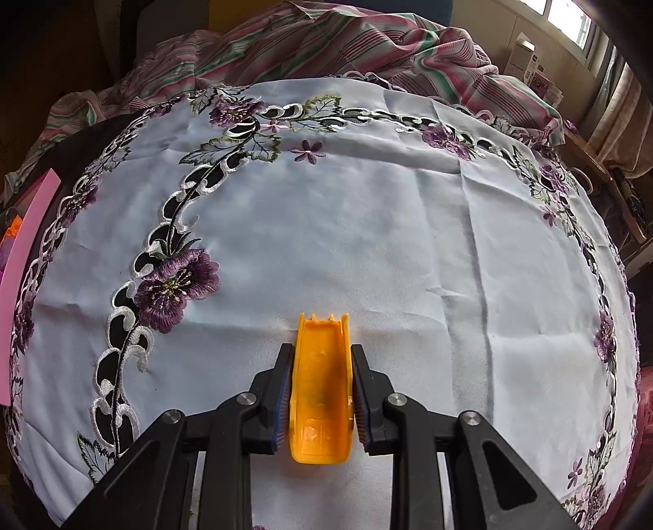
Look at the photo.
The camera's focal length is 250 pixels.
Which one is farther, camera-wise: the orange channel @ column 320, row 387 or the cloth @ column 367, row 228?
the cloth
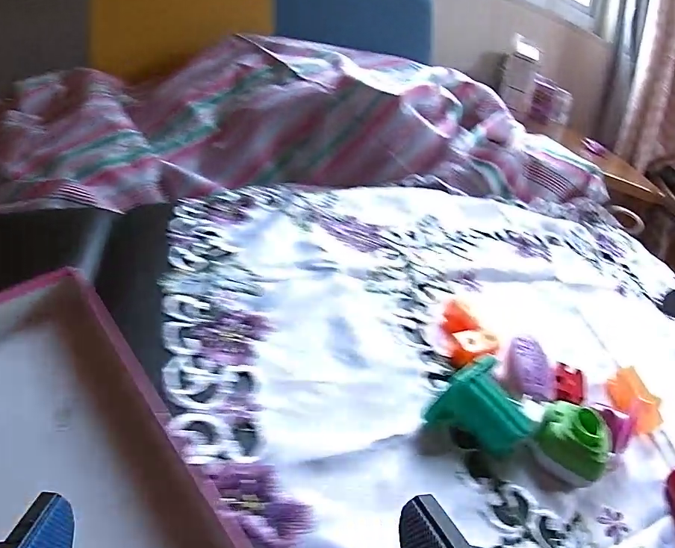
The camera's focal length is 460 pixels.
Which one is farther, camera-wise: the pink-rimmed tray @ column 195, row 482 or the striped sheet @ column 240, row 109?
the striped sheet
